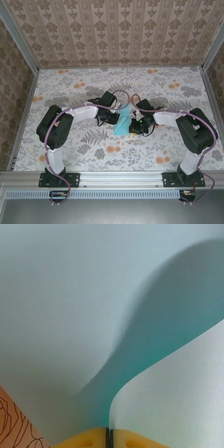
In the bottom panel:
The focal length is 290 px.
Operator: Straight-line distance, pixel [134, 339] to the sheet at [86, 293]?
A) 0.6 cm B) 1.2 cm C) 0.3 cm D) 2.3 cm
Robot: D)
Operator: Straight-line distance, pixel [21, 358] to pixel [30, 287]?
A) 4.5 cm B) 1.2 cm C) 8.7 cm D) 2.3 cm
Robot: D)
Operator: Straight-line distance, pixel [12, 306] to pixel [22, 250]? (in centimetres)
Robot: 1.8 cm
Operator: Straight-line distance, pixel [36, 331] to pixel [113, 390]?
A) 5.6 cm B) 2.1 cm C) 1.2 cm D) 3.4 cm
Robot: D)
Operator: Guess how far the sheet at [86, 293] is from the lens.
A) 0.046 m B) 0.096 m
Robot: B)
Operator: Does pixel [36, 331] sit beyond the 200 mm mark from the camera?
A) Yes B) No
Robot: B)
